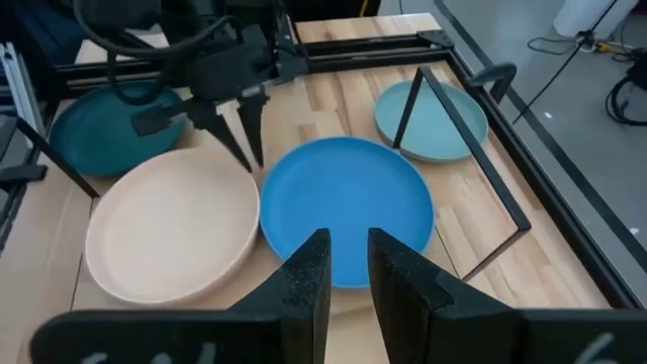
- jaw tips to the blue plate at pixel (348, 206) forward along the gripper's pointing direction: 26 cm
